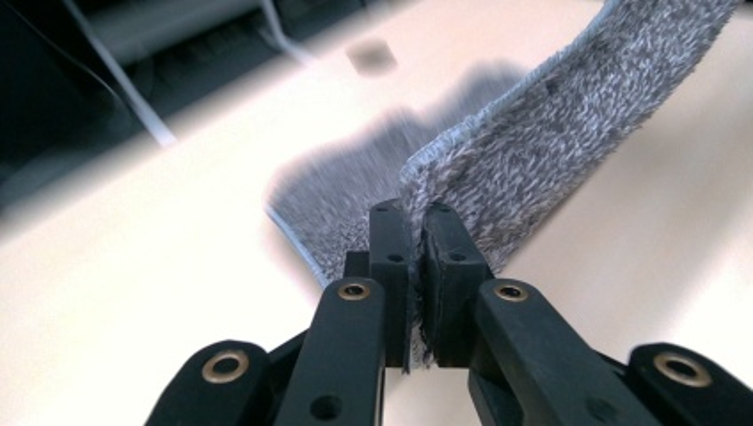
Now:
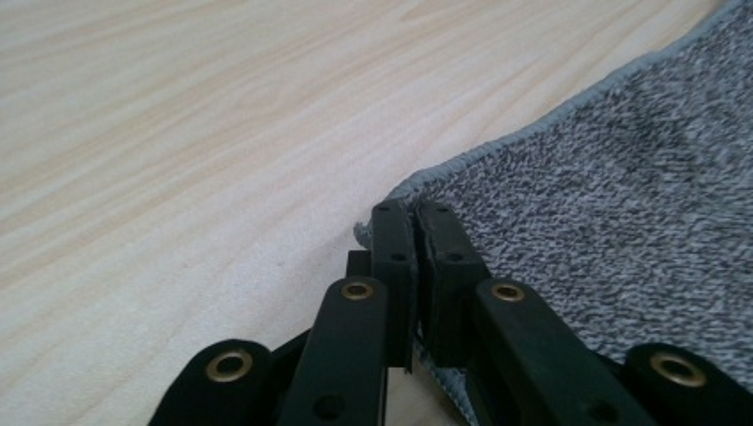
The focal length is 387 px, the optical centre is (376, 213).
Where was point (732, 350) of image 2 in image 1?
hidden
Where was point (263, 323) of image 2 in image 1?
[214, 307]
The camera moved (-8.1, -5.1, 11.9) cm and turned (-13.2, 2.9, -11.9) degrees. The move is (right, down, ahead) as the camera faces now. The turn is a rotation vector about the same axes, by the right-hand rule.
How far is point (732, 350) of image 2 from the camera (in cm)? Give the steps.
Match in image 1: hidden, so can't triangulate
Depth by eye ~ 9.1 cm
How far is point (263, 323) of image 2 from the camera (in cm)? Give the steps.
Match in image 1: (214, 307)
Lens distortion: small
Without the rotation = (214, 307) rotated by (13.2, -2.9, 11.9) degrees = (187, 180)
Parallax in y = 180 - 323 = -143 px
Pixels from centre = 180 - 213 = -33 px
Depth = (focal length * move down - pixels from centre * move ahead) / parallax = (387 * (-5.1) - (-33) * 11.9) / (-143) = (-1973.7 - (-392.7)) / (-143) = -1581 / (-143) = 11.1 cm
